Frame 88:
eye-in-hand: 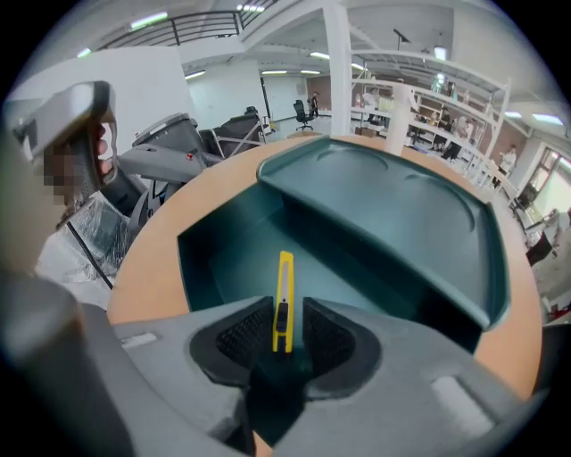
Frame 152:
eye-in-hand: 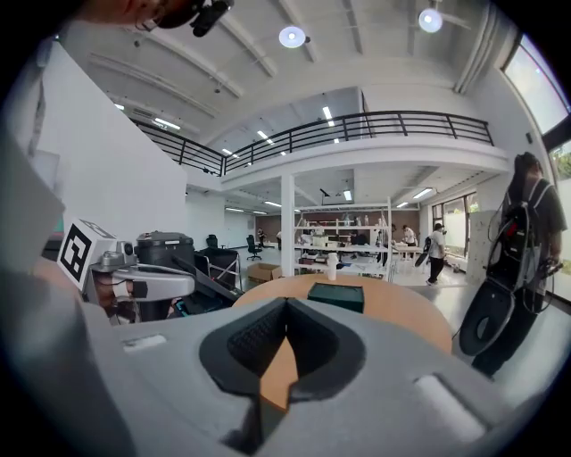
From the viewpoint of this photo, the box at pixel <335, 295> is 53.7 cm away.
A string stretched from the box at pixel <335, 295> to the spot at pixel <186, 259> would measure 132.7 cm.
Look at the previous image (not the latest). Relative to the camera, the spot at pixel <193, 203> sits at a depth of 27.3 cm.
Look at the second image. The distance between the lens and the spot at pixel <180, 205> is 167.8 cm.
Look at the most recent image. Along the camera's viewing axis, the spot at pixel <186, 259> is 112.5 cm out.
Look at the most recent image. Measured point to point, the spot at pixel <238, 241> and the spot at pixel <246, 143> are 499.8 cm apart.
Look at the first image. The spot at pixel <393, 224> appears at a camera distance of 8.4 cm.
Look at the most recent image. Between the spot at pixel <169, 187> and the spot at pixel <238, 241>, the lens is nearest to the spot at pixel <169, 187>.
